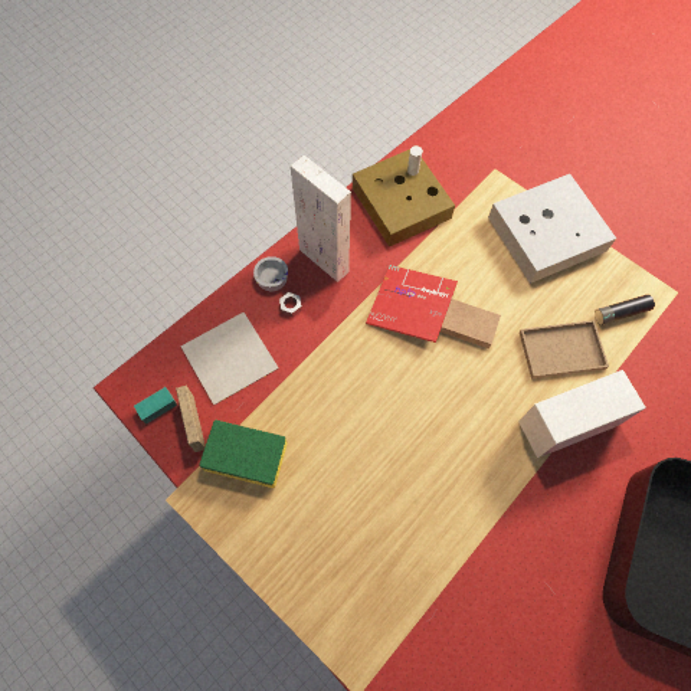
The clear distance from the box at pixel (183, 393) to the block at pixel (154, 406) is 9 mm.
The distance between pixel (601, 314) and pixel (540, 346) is 85 mm.
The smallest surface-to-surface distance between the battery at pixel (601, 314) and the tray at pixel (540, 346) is 7 mm.
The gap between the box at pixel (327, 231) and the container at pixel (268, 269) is 33 mm.
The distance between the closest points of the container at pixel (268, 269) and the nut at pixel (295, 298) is 15 mm.
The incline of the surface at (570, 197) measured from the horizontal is 0 deg.
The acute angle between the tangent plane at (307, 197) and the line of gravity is 0 deg.
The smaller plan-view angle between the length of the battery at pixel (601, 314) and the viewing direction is 71 deg.
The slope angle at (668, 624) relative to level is 0 deg.
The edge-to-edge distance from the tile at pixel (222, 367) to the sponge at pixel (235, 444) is 27 mm.
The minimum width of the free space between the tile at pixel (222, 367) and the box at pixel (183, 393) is 16 mm.
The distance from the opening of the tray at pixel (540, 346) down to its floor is 8 mm.
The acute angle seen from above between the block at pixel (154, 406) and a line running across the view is 35 deg.
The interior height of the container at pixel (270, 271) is 16 mm.
